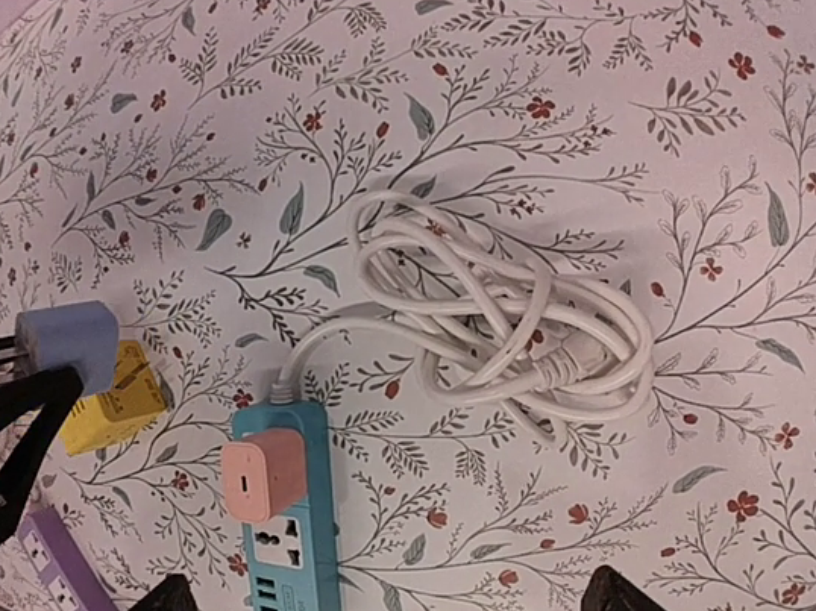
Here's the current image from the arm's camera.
Question: If the yellow cube adapter were shoved straight away from the pink plug, which way would it slide in the camera's view, left or right?
Answer: left

Question: If the two were slid sideways, each keeping its distance from the camera, until they overlapped in the picture, which of the pink plug or the purple power strip seen at <85, 605> would be partly hidden?
Answer: the purple power strip

Question: Suppose I flip the picture like a mirror. Where does the pink plug land relative to the yellow cube adapter: right or left?
Answer: left

Question: If the gripper's lateral error is its position minus the teal power strip seen at <291, 549>'s, with rightward positive in the camera view, is that error negative or positive?
Answer: positive

Question: If only the right half of the picture were kept, would the purple power strip seen at <85, 605> be cropped out?
Answer: yes

Question: If a robot cleared objects in order of distance from the camera, nearest first, would the pink plug be cleared before the purple power strip seen at <85, 605>?
Answer: yes

